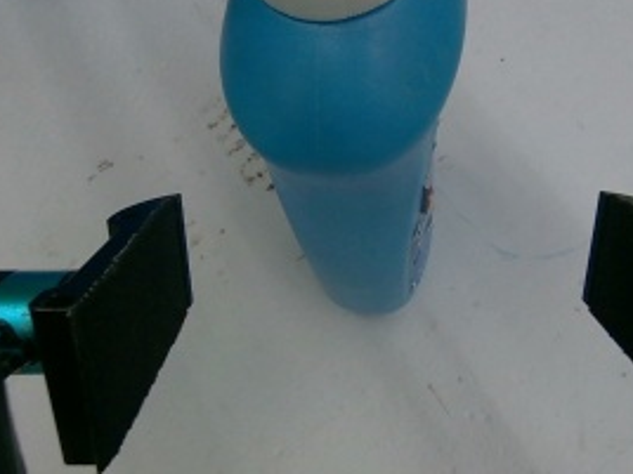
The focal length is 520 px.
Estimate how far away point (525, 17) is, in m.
0.299
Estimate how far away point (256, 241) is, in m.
0.262
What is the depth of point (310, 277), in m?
0.251
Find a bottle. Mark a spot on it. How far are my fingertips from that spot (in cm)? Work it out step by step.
Where the fingertips would meet: pixel (373, 220), depth ≈ 11.2 cm
Bottle: pixel (346, 12), depth ≈ 8.8 cm
Ahead = object depth - fingertip depth = 8.8 - 11.2 = -2.4 cm
Right of the fingertips ≈ -0.6 cm
Down from the fingertips ≈ -3.7 cm
Straight-line distance = √(ahead² + right² + down²) = √((-2.4)² + (-0.6)² + (-3.7)²) = 4.5 cm
